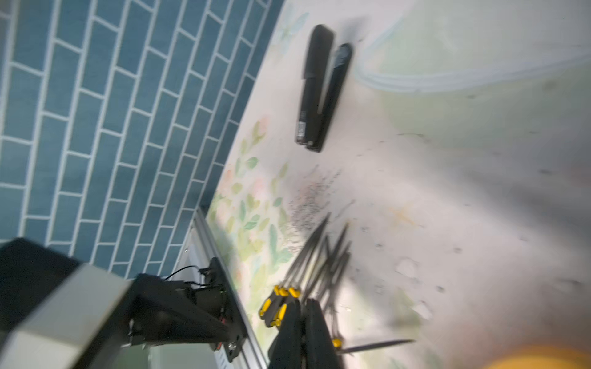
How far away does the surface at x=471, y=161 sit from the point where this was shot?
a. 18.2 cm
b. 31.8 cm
a
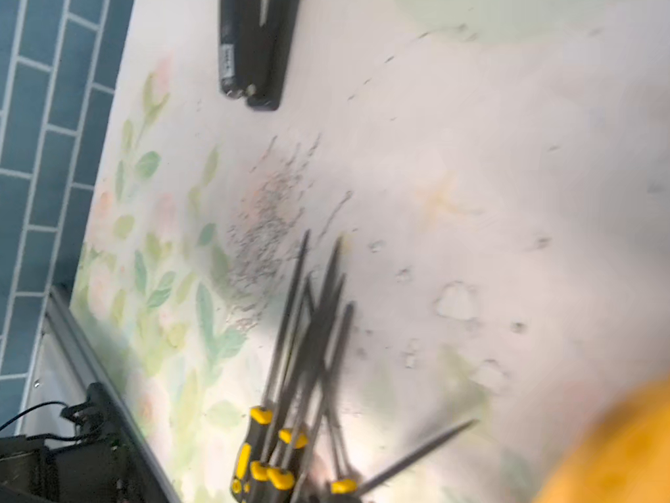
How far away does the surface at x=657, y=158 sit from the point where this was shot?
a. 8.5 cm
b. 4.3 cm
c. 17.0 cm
c
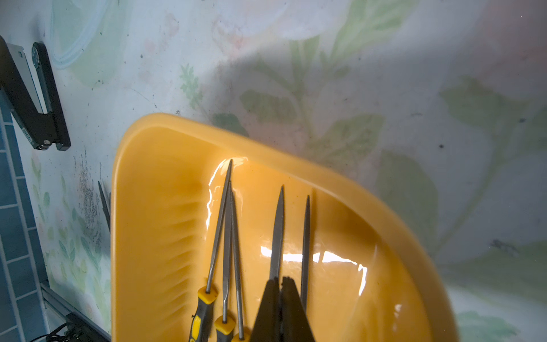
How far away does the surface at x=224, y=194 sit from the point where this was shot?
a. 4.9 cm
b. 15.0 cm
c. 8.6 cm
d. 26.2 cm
b
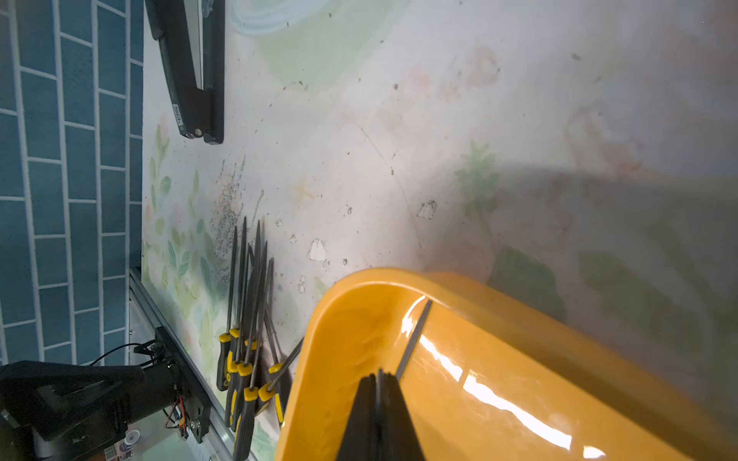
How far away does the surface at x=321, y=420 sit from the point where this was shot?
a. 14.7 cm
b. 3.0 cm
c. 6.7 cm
a
